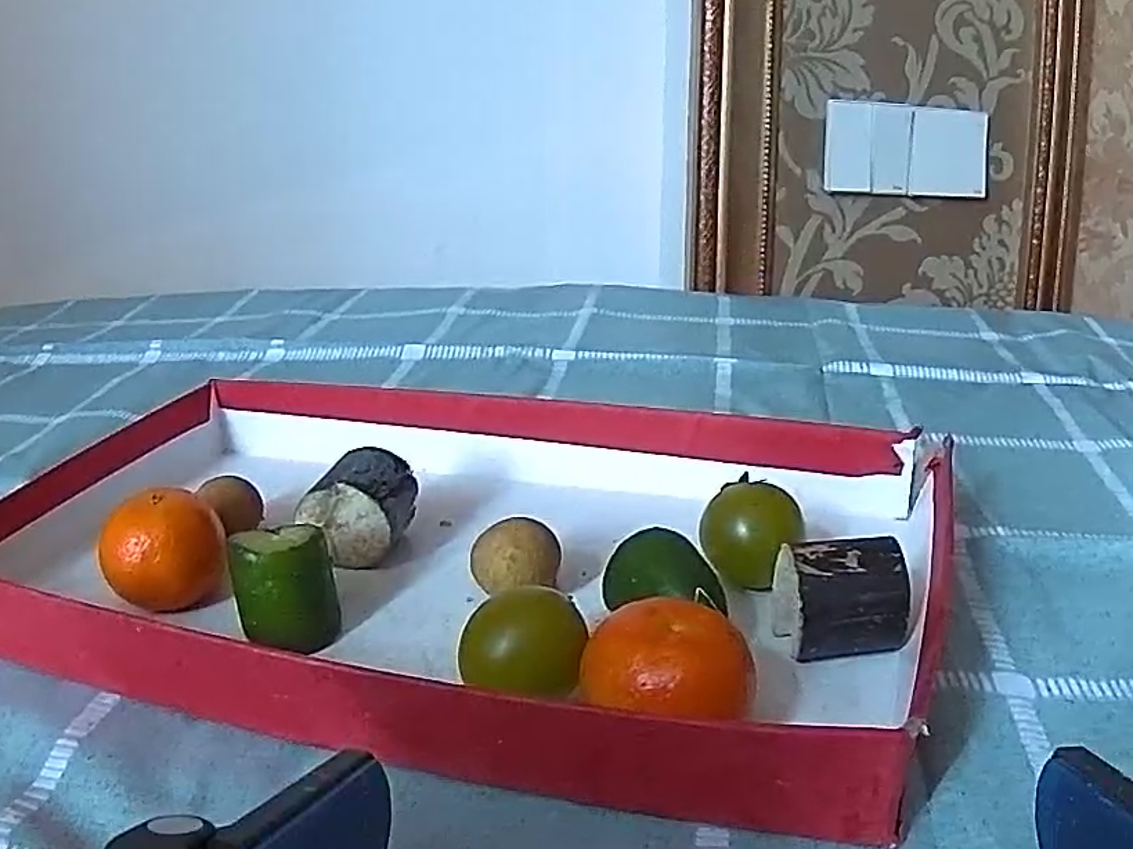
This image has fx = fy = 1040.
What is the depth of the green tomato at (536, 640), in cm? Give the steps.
Physical span ≈ 3.3 cm
Edges: (463, 630), (584, 647)
Apparent span = √((584 − 463)² + (647 − 630)²) = 122 px
Depth = focal length × physical span ÷ apparent span = 1040 × 3.3 ÷ 122 = 28.1 cm
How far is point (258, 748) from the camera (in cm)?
25.4
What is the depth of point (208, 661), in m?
0.247
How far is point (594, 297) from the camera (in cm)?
71.1
